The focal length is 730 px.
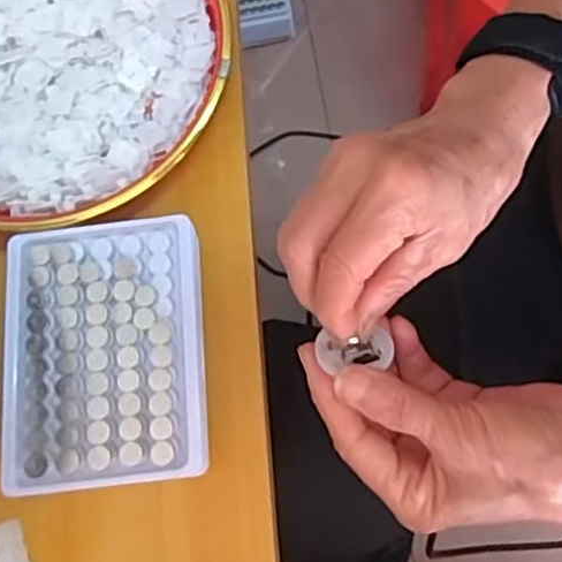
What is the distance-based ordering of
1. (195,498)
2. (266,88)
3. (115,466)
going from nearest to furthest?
(115,466) → (195,498) → (266,88)

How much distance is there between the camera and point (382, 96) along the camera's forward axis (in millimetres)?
975

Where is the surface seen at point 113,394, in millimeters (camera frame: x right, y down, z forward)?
(-81, 54, 376)

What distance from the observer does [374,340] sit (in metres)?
0.315

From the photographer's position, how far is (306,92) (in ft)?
3.202

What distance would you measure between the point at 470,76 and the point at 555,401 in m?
0.148

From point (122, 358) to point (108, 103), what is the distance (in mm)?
160

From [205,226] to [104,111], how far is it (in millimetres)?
92

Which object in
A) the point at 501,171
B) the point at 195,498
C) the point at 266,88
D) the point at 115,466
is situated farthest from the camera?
the point at 266,88

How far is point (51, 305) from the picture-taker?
392 mm

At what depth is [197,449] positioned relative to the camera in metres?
0.372

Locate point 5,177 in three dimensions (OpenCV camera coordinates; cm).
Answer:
(-15.7, -6.1, 43.4)

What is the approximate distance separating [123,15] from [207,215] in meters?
0.135

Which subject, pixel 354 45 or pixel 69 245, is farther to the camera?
pixel 354 45

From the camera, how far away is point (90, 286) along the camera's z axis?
0.391 m

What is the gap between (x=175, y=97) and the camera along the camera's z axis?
0.441m

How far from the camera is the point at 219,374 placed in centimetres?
43.0

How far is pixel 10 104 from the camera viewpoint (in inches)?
17.41

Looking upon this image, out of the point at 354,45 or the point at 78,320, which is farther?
the point at 354,45

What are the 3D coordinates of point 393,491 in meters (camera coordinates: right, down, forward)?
(0.046, 0.084, 0.303)

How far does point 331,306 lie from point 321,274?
0.044ft

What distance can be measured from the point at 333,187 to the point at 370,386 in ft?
0.262

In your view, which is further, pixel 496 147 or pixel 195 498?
pixel 195 498
